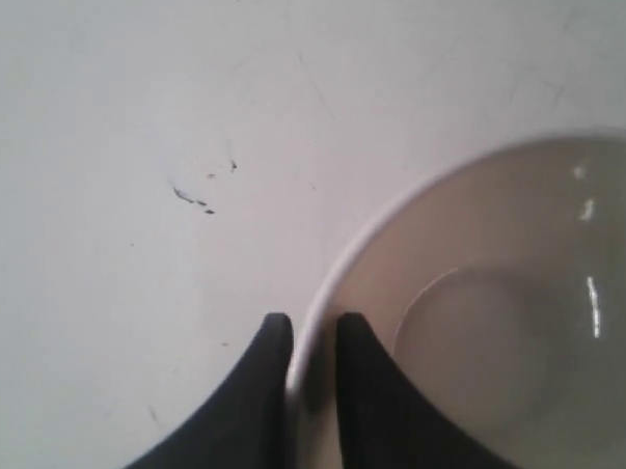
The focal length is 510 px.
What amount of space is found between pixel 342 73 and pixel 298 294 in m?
0.065

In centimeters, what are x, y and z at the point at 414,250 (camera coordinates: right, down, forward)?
(2.8, 0.4, 14.2)

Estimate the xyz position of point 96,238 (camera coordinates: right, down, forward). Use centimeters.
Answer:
(-6.5, 0.1, 15.3)

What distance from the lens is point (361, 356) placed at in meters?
0.095

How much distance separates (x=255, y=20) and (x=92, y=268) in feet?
0.287

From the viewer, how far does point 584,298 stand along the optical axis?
0.142 metres

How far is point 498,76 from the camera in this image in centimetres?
14.0

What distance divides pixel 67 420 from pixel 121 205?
6.8 centimetres

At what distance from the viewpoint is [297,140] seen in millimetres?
146

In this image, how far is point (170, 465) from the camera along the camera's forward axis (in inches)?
2.51

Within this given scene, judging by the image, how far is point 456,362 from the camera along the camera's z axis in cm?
14.4

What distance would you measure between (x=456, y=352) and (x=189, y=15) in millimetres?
122

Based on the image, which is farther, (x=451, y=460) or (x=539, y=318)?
(x=539, y=318)

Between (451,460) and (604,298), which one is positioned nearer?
(451,460)

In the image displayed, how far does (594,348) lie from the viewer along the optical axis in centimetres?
14.2

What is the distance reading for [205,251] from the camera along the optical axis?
0.495 ft
